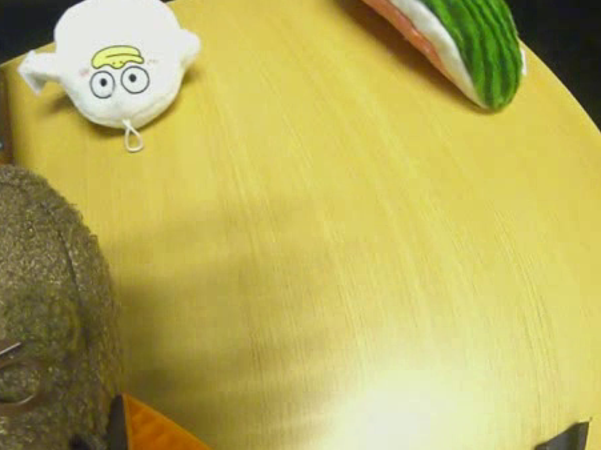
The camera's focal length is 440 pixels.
The wooden table at pixel x=409, y=424 lies at a distance from the fuzzy shoe at pixel x=4, y=330 of about 299 mm.
The z-distance from the camera to the wooden table at pixel x=409, y=424 is 298 mm.
The direct distance between point x=356, y=139 and point x=457, y=382 works out to 266 mm.
The distance from the camera to the fuzzy shoe at pixel x=4, y=330 comes out to 96 mm.
